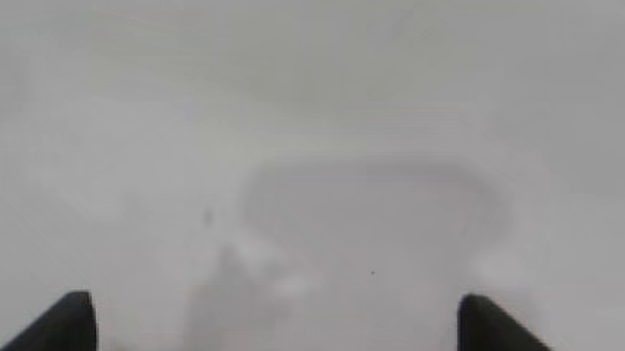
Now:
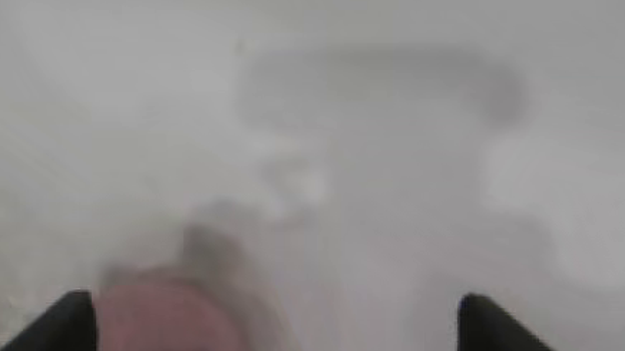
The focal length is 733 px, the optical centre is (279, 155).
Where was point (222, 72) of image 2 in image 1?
[194, 244]
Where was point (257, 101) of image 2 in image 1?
[227, 270]
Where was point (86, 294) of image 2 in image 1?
on the gripper
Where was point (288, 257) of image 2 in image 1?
out of view
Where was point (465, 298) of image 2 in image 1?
on the gripper
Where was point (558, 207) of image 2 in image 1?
out of view
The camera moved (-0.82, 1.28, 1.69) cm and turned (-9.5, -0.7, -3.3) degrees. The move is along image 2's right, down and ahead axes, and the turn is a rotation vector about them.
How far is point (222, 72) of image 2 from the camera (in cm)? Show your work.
Same point in image 1: (194, 244)
Lens distortion: small
Without the rotation = (194, 244) rotated by (9.5, 0.7, 3.3) degrees = (202, 117)
Shift in y = 117 - 72 = 45 px
Pixels from centre = 117 - 155 = -38 px
Depth = (focal length * move down - pixels from centre * move ahead) / shift = (733 * 1.28 - (-38) * 1.69) / 45 = (938.24 - (-64.22)) / 45 = 1002.46 / 45 = 22.3 cm
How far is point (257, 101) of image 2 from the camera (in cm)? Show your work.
Same point in image 1: (227, 270)
Lens distortion: small
Without the rotation = (227, 270) rotated by (9.5, 0.7, 3.3) degrees = (234, 145)
Shift in y = 145 - 101 = 44 px
Pixels from centre = 145 - 155 = -10 px
Depth = (focal length * move down - pixels from centre * move ahead) / shift = (733 * 1.28 - (-10) * 1.69) / 44 = (938.24 - (-16.9)) / 44 = 955.14 / 44 = 21.7 cm
